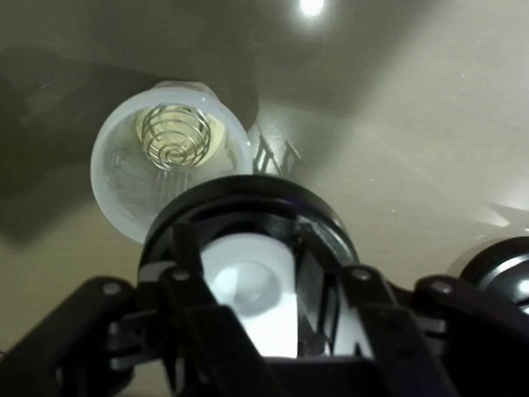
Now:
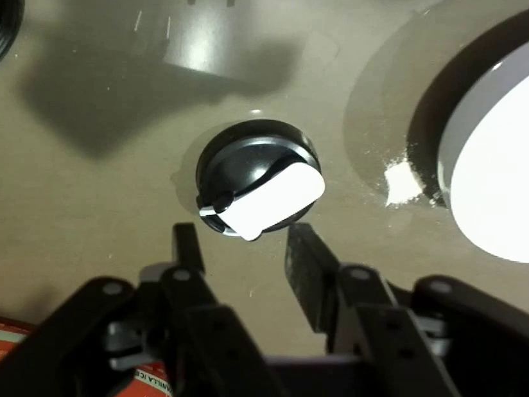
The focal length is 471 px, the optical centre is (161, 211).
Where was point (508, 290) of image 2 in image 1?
out of view
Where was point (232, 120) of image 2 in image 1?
[503, 236]
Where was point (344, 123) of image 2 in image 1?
out of view
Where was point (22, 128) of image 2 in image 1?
hidden
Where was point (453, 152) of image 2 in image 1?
out of view
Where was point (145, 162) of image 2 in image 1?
[411, 274]
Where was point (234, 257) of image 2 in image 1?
hidden
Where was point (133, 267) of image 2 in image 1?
hidden
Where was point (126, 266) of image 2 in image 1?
hidden
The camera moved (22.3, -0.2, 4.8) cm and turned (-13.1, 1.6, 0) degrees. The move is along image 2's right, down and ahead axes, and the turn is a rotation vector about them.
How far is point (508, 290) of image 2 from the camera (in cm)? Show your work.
In image 1: out of view, so can't triangulate
Estimated depth ≈ 43.7 cm
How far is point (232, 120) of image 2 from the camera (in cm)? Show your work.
In image 1: (503, 236)
Lens distortion: small
Corrected for the turn = (503, 236) rotated by (13.1, -1.6, 0) degrees = (488, 128)
Parallax in x = 488 - 232 = 256 px
Pixels from centre = 488 - 161 = 327 px
Depth = (focal length · move right - pixels from centre · move ahead) / parallax = (471 · 22.3 - 327 · 4.8) / 256 = (10503.3 - 1569.6) / 256 = 8933.7 / 256 = 34.9 cm
